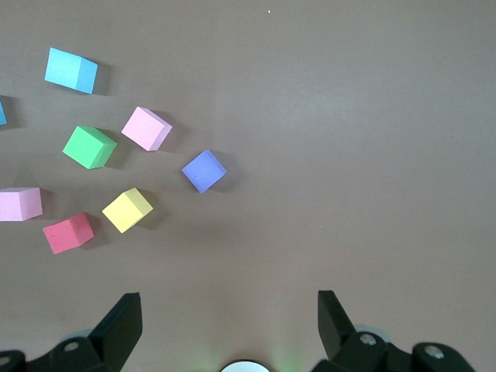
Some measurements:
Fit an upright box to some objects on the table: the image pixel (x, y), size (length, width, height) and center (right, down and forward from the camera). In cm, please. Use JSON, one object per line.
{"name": "light blue cube", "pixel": [77, 73], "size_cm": [6.7, 6.0, 6.1], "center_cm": [-33.8, -22.1, 58.3]}
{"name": "green cube", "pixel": [88, 146], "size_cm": [6.9, 6.9, 6.5], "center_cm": [-30.8, -8.0, 60.3]}
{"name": "yellow cube", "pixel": [130, 207], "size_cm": [7.2, 6.2, 6.3], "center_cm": [-24.1, 4.6, 62.3]}

